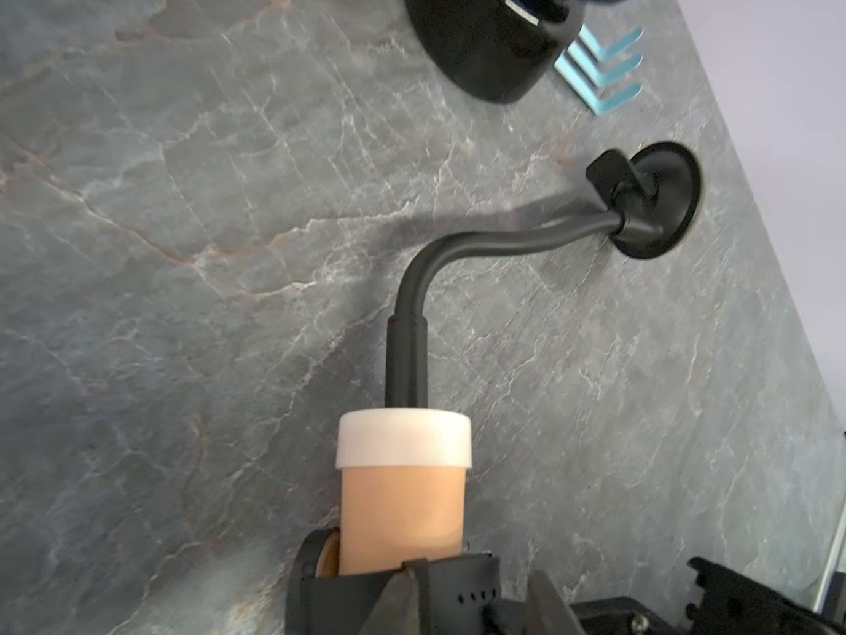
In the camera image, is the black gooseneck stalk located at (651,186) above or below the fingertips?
above

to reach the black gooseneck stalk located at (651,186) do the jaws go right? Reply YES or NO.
YES

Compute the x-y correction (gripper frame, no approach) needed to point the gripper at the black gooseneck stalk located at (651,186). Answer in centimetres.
11.4 cm to the right, 6.4 cm up

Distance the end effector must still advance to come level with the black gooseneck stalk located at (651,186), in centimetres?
20.4 cm

